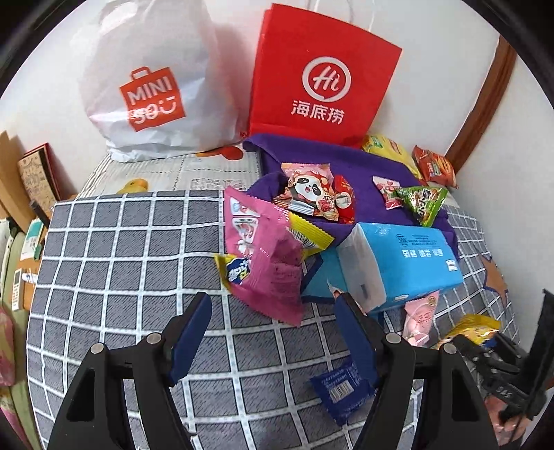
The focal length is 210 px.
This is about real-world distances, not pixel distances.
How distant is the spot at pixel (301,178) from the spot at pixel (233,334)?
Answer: 18.4 cm
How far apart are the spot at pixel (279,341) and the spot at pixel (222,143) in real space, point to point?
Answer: 32.2 cm
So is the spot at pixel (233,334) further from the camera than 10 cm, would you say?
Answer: yes
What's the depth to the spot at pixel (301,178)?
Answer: 24.3 cm
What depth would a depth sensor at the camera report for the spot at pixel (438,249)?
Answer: 20.2 cm
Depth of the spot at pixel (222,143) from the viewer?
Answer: 33.8 cm
